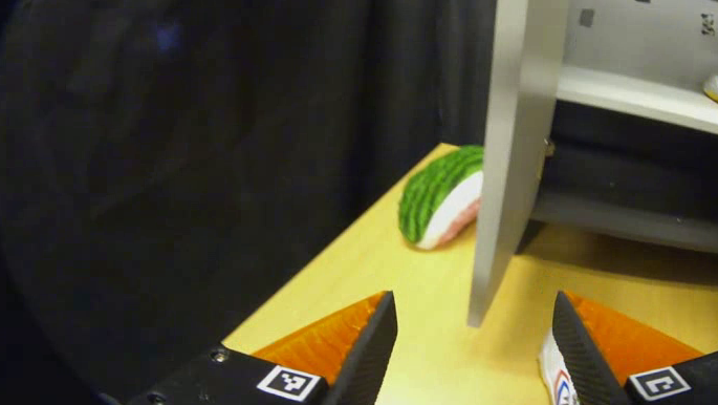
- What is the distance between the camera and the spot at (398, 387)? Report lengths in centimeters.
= 36.5
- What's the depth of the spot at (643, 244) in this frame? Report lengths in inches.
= 17.1
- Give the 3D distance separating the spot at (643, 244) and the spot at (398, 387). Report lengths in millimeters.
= 492
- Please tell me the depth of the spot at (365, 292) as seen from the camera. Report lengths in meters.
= 0.504
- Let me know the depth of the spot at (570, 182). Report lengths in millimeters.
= 449
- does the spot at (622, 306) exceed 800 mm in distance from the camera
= no
